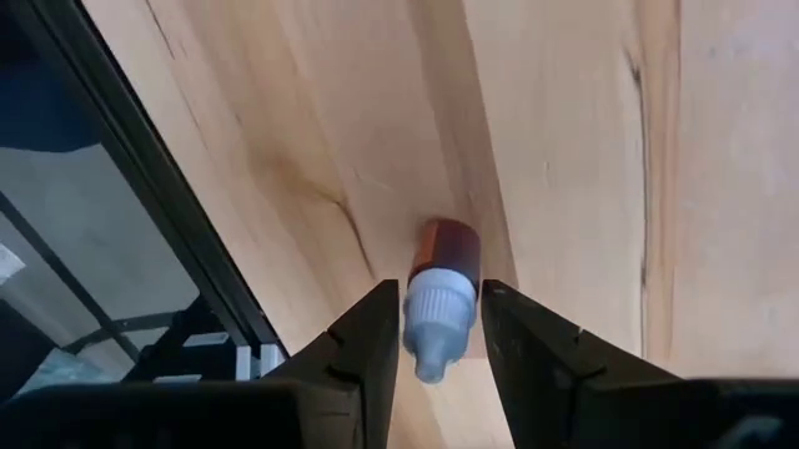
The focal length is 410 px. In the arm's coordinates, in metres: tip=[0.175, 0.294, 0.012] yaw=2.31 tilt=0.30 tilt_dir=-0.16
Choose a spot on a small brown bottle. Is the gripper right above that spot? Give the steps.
Small brown bottle: pixel (443, 281)
Going straight down, the gripper lands at: (442, 293)
Error right in the image ≈ 0.000 m
Error up in the image ≈ 0.011 m
Image right, in the arm's axes = (cos(yaw), sin(yaw)) = (cos(2.31), sin(2.31)) = (-0.674, 0.739)
Image up, in the arm's axes = (-sin(yaw), cos(yaw)) = (-0.739, -0.674)
Move = error right * image right + error up * image up = 0.000 * (-0.674, 0.739) + 0.011 * (-0.739, -0.674) = (-0.008, -0.007) m
New position = tip + move = (0.175, 0.294) + (-0.008, -0.007) = (0.167, 0.287) m
Length of the move = sqrt((-0.008)^2 + (-0.007)^2) = 0.011 m
Lined up (within 0.02 m)? 0.011 < 0.02, so yes
